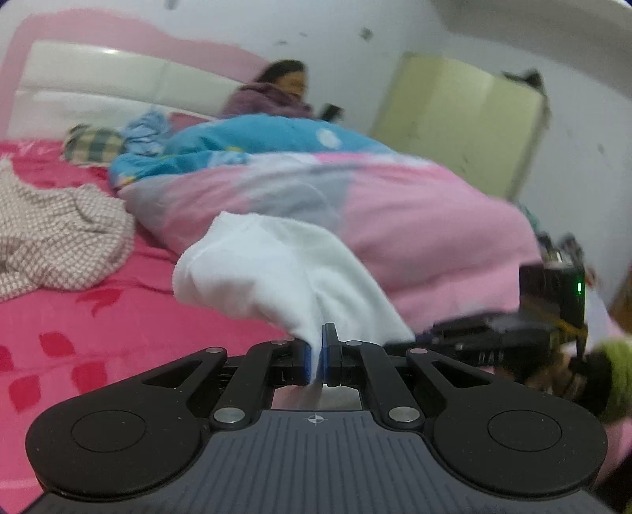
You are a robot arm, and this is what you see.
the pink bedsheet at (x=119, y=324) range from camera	31.2 cm
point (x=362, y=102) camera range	166.5 cm
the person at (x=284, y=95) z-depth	99.5 cm
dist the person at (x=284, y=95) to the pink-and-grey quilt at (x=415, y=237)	88.2 cm
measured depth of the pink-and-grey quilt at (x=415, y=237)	38.8 cm
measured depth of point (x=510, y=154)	134.9 cm
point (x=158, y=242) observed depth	48.9 cm
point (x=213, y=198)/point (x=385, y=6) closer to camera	point (x=213, y=198)
